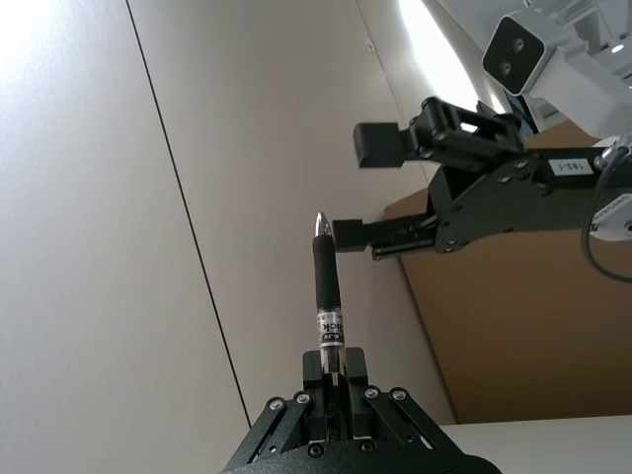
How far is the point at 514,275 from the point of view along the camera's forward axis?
0.904 m

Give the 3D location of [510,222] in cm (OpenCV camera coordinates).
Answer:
(11.9, -1.0, 23.5)

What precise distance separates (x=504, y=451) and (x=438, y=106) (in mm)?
643

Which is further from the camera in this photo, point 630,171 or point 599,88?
point 599,88

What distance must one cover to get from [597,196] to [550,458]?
0.552 m

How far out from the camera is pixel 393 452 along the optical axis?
4.54 inches

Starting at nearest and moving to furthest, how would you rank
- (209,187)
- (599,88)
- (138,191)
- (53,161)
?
1. (599,88)
2. (53,161)
3. (138,191)
4. (209,187)

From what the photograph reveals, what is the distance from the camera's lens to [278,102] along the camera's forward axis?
88.0 centimetres

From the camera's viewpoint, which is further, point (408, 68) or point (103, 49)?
point (408, 68)

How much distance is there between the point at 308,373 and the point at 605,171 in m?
0.189

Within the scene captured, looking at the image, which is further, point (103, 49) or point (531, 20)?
point (103, 49)

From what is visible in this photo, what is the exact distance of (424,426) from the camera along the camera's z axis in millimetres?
140

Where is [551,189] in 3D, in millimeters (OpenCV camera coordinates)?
(127, -27, 208)

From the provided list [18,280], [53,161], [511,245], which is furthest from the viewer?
[511,245]

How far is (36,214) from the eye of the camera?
0.452 m

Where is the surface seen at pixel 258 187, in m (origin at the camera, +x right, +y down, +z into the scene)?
(-0.109, -0.099, 0.749)

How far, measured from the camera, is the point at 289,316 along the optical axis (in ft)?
2.333

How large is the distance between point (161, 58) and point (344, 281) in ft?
1.840

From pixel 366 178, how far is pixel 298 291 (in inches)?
18.42

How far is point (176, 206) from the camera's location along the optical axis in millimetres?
599

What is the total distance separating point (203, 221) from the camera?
2.066 ft

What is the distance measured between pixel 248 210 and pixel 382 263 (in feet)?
1.464

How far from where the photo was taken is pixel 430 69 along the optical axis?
6.017ft
